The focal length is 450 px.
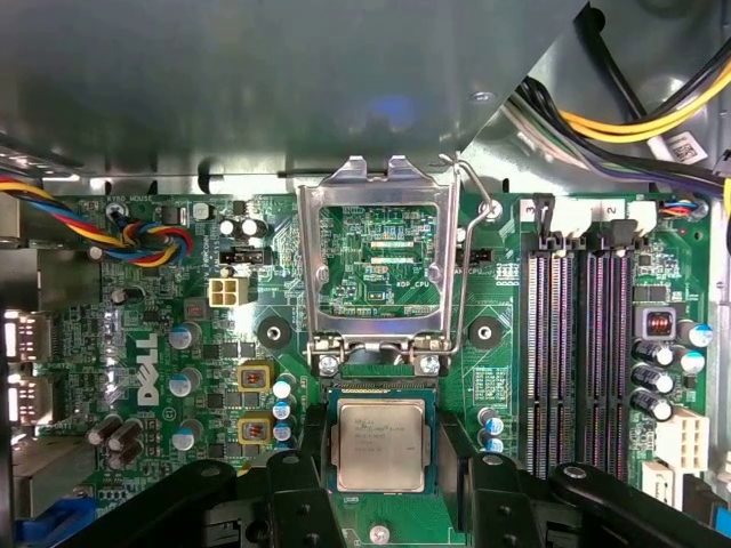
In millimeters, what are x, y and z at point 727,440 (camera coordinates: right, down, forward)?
(142, 61, 175)

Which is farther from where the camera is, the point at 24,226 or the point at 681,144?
the point at 681,144

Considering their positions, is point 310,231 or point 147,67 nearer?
point 147,67

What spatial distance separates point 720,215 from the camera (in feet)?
0.520

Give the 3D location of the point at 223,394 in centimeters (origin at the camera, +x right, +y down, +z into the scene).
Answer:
(-5.0, 4.0, 16.3)

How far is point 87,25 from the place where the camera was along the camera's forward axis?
0.207 feet

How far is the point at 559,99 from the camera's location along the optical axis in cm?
16.7

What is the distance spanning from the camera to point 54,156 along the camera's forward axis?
138mm

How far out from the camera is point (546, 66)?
16.7 centimetres

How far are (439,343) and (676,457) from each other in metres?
0.089

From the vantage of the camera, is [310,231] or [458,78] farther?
[310,231]

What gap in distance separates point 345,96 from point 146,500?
3.56 inches

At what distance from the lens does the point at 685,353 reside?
0.153m

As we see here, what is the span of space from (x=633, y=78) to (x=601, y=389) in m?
0.115

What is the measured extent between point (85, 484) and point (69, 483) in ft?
0.055

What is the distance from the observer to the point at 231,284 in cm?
15.2

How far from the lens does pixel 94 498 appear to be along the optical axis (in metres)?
0.164

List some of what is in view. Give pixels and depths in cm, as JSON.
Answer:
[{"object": "upright silver load plate", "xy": [378, 256], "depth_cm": 16.0}, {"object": "green motherboard", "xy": [217, 344], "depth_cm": 16.1}]
